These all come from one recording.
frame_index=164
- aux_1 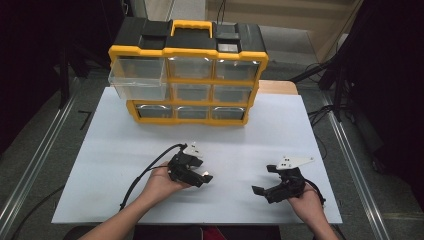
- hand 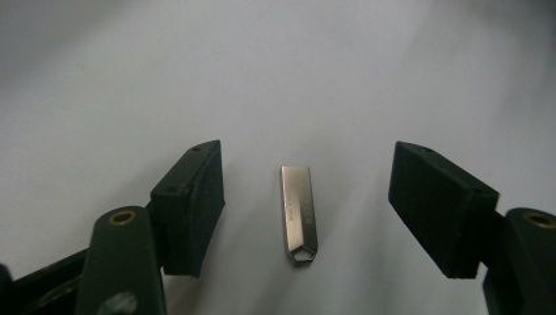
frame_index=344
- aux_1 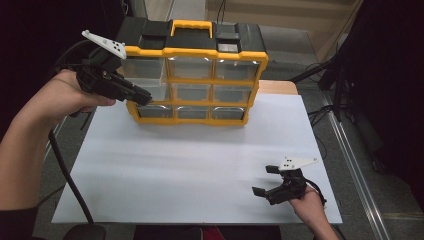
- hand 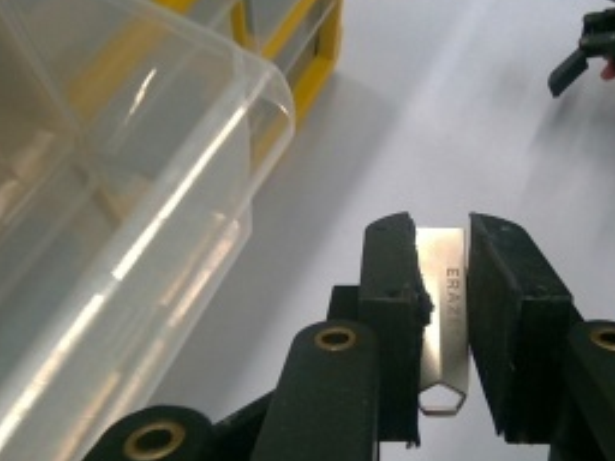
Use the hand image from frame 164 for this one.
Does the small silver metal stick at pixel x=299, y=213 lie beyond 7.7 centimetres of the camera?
Yes.
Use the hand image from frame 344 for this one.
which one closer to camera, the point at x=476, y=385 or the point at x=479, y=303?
The point at x=479, y=303.
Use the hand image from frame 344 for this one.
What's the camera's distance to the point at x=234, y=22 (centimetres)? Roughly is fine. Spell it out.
Twenty-nine centimetres.
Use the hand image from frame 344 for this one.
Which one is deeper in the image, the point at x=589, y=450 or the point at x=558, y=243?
The point at x=558, y=243.
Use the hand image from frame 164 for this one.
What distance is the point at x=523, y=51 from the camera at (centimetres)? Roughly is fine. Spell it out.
Nineteen centimetres.
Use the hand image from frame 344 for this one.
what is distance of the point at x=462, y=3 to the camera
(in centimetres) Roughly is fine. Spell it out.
Fifty-three centimetres.
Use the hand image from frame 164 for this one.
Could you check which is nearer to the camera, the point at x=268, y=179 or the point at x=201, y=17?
The point at x=268, y=179.
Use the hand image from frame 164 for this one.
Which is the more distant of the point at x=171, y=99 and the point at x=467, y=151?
The point at x=467, y=151.
